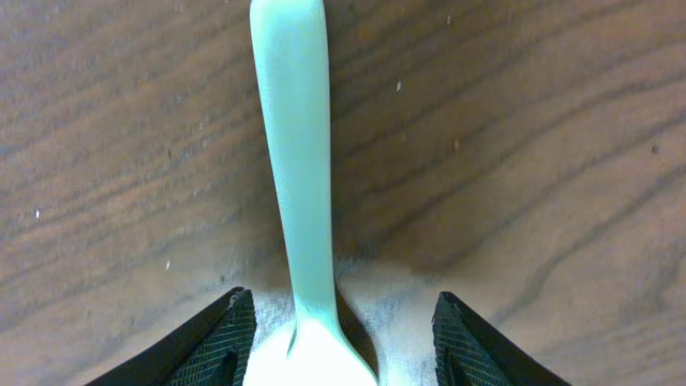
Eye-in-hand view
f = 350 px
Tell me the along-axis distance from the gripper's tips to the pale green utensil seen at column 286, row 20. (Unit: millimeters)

42

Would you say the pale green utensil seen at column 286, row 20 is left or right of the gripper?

left

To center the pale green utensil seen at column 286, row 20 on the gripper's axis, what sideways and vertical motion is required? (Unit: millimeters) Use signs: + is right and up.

(-16, 74)

